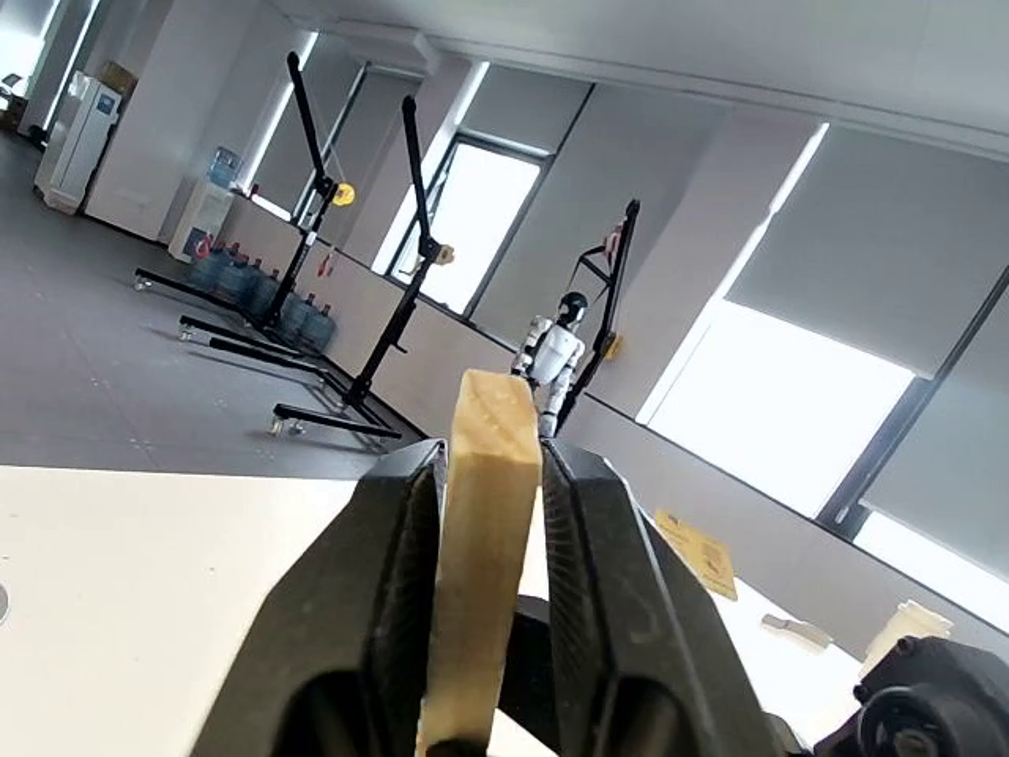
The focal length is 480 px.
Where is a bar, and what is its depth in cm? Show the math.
Position in the image: (486, 544)
Endpoints: (437, 562), (520, 572)
Apparent span = √((520 - 437)² + (572 - 562)²) = 84 px
Actual span ≈ 1.3 cm
Depth = focal length × actual span / apparent span = 480 × 1.3 / 84 = 7.4 cm
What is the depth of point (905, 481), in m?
2.15
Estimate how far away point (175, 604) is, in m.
0.32
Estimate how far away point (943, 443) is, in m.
2.10
